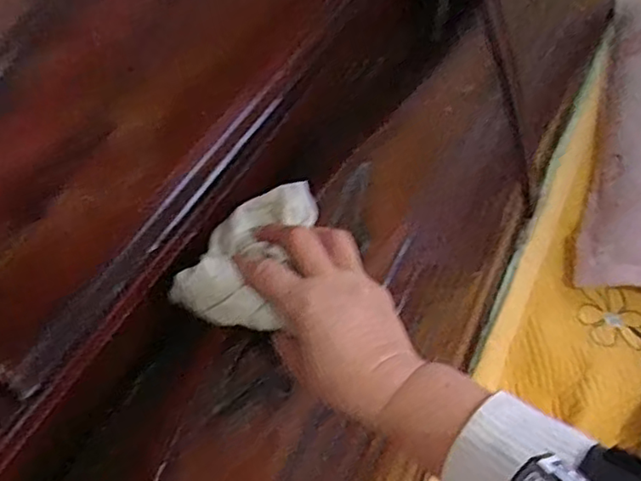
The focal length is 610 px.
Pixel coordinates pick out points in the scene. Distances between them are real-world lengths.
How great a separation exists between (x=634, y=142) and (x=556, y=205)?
0.172 meters

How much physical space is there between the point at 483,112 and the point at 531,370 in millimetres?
334

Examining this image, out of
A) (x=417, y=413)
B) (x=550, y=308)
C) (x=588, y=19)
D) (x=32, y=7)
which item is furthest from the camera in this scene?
(x=588, y=19)

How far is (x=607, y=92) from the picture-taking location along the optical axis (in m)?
1.056

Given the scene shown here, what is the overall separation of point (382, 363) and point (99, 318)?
17.7 centimetres

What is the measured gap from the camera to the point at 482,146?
0.795m

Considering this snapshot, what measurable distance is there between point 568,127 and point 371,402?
0.864 meters

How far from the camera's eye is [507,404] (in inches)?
12.99

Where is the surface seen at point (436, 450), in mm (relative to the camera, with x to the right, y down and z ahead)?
(63, 115, 334)

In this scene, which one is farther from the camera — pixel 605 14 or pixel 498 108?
pixel 605 14

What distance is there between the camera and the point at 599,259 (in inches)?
33.37

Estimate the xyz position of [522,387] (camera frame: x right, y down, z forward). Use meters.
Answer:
(0.258, 0.188, 0.783)

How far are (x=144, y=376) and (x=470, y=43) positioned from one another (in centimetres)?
53.2

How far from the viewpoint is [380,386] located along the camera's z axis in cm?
35.2

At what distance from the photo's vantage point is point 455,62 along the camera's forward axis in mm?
764

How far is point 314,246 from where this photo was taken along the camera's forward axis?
0.398 m

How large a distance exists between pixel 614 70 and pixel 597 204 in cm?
31.6

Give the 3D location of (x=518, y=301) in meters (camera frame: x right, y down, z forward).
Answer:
(0.265, 0.082, 0.822)

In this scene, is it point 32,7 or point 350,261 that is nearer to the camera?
point 32,7

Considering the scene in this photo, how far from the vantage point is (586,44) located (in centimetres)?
125.0

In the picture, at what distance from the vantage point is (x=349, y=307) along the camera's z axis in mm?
377

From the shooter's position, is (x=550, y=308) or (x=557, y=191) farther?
(x=557, y=191)

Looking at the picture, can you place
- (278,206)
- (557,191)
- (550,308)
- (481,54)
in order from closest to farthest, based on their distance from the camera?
1. (278,206)
2. (481,54)
3. (550,308)
4. (557,191)
